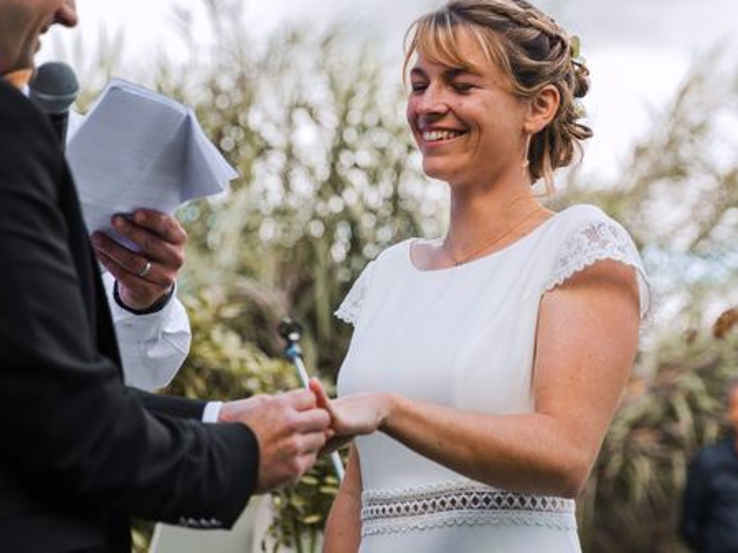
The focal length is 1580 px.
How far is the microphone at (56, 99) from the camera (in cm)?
251.8
